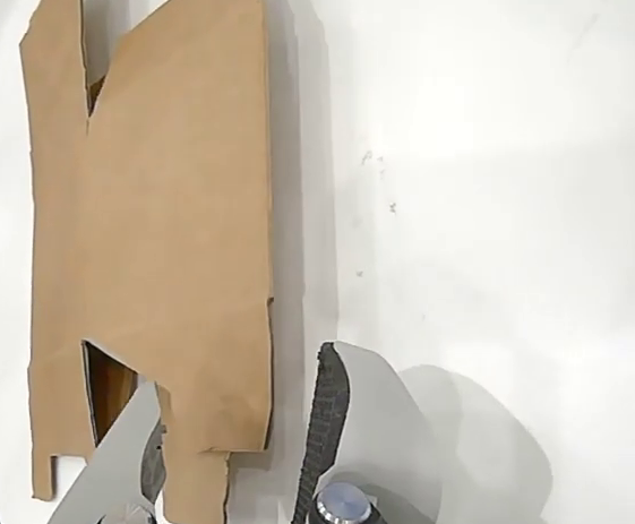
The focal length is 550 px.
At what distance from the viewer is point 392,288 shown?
0.451 feet

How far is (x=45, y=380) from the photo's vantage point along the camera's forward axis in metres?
0.204

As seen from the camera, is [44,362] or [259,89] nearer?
[259,89]

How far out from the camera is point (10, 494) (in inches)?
9.03

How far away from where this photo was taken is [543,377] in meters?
0.112

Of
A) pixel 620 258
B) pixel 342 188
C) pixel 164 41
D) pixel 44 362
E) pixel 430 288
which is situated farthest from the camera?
pixel 44 362

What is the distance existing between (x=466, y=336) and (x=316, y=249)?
50 millimetres

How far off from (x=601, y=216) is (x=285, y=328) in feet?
0.265

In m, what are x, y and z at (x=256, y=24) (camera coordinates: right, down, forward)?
(-0.018, -0.062, 0.156)

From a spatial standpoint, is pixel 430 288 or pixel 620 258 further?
pixel 430 288

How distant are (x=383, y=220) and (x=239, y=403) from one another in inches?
2.31

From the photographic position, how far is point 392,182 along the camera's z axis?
5.71 inches

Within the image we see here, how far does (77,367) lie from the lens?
182 mm

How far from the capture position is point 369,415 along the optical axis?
0.314 feet

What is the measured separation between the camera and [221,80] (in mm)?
159

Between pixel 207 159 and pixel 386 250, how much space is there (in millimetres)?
56

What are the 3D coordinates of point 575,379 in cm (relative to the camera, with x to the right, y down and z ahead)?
(4.9, 2.3, 10.9)

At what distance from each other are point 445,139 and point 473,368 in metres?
0.054

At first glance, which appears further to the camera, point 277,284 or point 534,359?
point 277,284

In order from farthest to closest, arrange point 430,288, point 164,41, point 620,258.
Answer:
1. point 164,41
2. point 430,288
3. point 620,258

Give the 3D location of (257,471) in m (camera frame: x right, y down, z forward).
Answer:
(-0.019, 0.060, 0.147)

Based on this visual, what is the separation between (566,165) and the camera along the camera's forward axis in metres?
0.121

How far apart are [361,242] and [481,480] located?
6.5 centimetres
